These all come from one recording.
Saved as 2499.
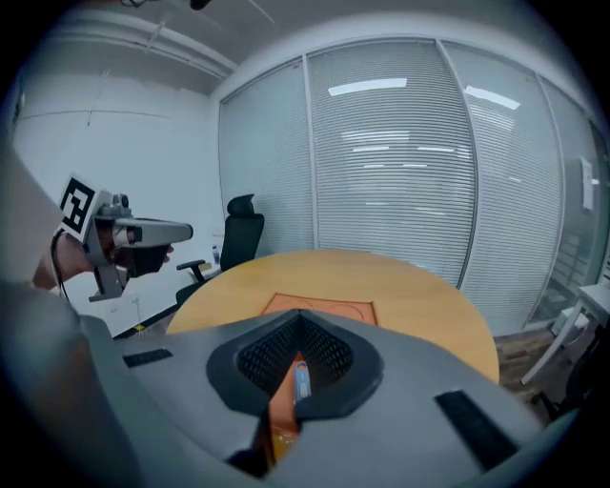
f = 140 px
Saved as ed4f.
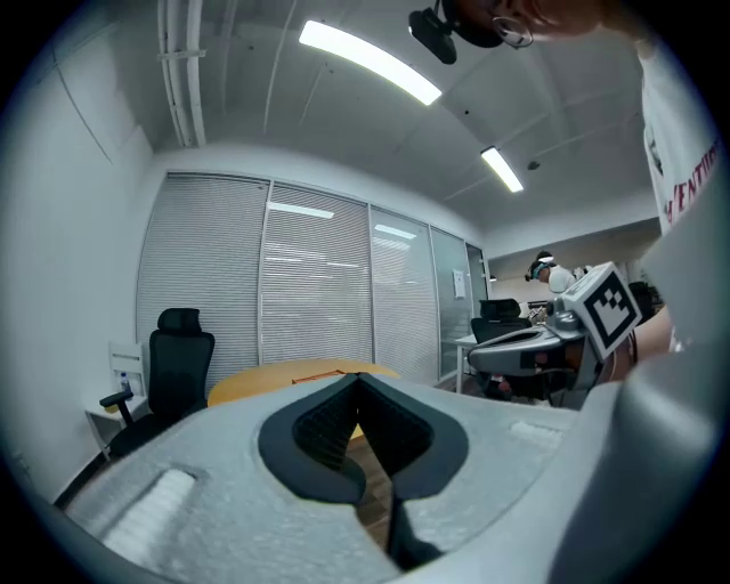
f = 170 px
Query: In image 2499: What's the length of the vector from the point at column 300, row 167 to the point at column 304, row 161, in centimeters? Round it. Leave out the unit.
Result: 5
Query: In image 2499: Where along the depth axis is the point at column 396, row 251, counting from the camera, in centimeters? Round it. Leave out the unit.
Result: 87
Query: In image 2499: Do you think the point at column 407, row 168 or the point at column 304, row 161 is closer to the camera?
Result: point at column 407, row 168
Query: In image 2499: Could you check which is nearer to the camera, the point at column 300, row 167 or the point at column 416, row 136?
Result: point at column 416, row 136
